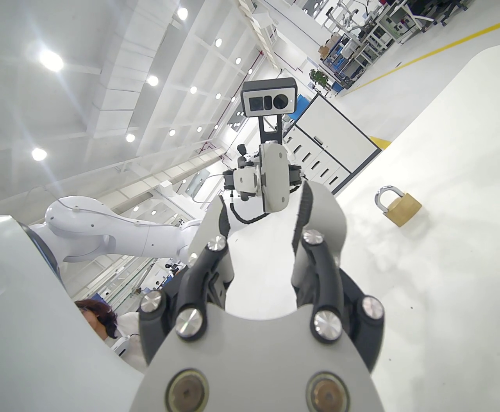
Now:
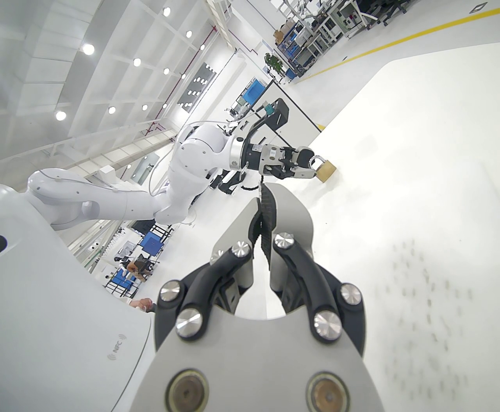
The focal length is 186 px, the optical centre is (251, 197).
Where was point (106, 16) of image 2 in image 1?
[165, 51]
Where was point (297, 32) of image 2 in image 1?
[343, 45]
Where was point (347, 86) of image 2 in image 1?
[407, 92]
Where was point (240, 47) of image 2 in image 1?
[285, 67]
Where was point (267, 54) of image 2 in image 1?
[312, 70]
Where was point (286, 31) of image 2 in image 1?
[332, 45]
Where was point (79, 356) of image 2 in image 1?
out of view
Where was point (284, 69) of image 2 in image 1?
[330, 83]
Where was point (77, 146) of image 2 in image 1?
[140, 165]
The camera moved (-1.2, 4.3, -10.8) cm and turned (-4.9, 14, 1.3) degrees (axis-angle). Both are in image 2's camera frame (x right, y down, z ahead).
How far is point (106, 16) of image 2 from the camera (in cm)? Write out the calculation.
In image 1: (165, 51)
Lens distortion: too large to triangulate
Depth ≈ 262.1 cm
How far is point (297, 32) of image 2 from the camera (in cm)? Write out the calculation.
In image 1: (343, 45)
Lens distortion: too large to triangulate
Depth ≈ 526.0 cm
